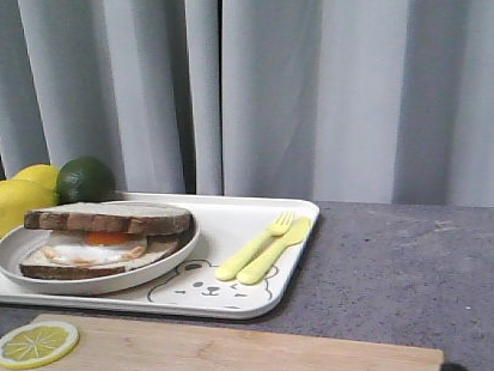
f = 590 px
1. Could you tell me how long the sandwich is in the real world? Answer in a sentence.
My estimate is 0.145 m.
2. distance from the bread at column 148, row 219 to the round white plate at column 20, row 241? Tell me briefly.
approx 0.156 m
